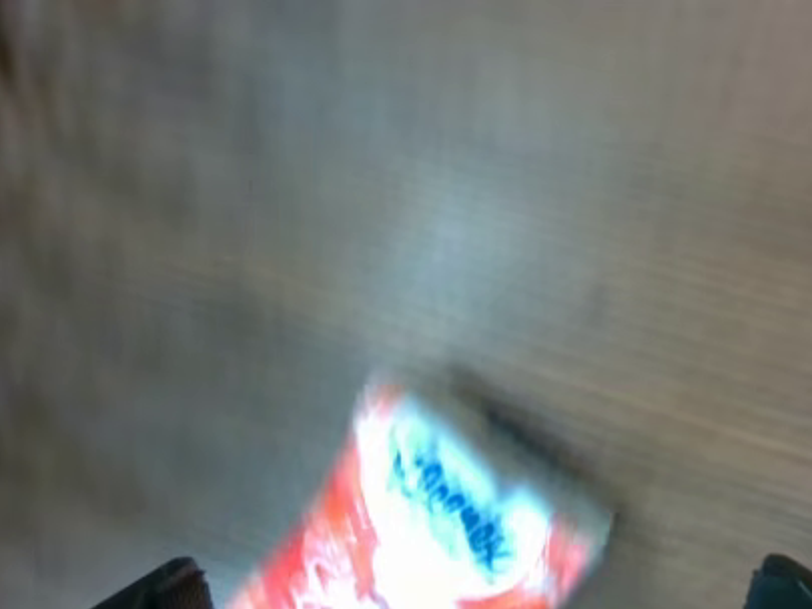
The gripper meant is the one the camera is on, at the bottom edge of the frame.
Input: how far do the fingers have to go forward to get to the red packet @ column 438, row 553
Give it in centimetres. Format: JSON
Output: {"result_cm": 3.5}
